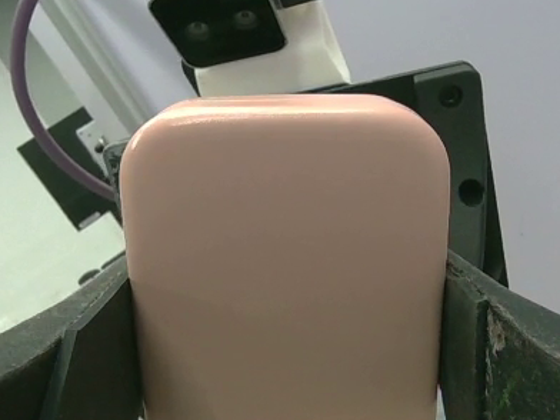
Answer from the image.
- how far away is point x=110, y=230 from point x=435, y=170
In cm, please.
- 295.9 centimetres
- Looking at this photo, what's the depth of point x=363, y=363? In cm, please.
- 11.9 centimetres
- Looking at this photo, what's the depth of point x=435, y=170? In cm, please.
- 10.8 centimetres
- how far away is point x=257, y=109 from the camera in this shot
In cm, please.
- 10.7 centimetres
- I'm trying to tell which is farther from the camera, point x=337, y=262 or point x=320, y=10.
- point x=320, y=10
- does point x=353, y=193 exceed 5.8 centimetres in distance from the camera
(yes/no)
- yes
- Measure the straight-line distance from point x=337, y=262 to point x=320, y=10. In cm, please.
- 12.8 centimetres
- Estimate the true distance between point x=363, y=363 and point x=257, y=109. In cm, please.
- 5.8 centimetres
